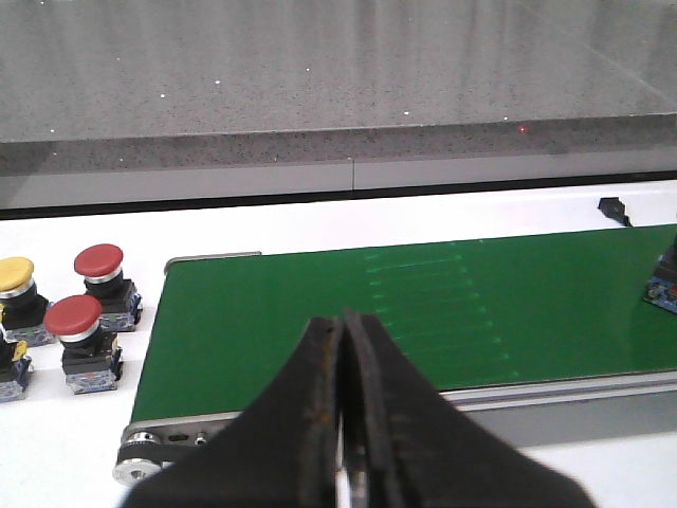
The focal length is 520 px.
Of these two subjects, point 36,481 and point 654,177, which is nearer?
point 36,481

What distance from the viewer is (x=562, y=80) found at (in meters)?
0.677

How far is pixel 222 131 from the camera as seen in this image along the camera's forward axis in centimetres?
56.8

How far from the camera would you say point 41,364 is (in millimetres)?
433

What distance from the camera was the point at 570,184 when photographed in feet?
2.151

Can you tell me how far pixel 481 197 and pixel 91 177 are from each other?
17.95 inches

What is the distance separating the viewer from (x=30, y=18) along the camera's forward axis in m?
0.953

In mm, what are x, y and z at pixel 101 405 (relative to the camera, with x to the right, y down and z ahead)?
(-183, 134, 401)

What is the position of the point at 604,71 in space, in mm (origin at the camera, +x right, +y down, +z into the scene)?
(357, -214, 705)

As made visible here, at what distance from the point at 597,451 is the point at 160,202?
0.505m

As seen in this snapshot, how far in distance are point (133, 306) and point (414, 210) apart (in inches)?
12.76

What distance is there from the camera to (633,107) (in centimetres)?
60.6

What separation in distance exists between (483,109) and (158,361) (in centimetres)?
45.1

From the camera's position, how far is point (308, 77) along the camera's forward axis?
69.6 centimetres

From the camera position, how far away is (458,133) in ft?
1.934

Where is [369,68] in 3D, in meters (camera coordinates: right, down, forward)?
(0.042, -0.226, 0.725)

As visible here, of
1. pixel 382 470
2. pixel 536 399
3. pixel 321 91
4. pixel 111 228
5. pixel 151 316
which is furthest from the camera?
pixel 321 91

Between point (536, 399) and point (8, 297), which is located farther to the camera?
point (8, 297)

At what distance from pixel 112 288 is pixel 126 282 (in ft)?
0.060

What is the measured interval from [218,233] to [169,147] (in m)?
0.107

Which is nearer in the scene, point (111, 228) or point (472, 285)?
point (472, 285)

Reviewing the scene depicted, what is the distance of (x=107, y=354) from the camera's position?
39.7 centimetres

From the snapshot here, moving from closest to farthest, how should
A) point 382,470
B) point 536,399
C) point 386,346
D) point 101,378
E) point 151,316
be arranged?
point 382,470 < point 386,346 < point 536,399 < point 101,378 < point 151,316
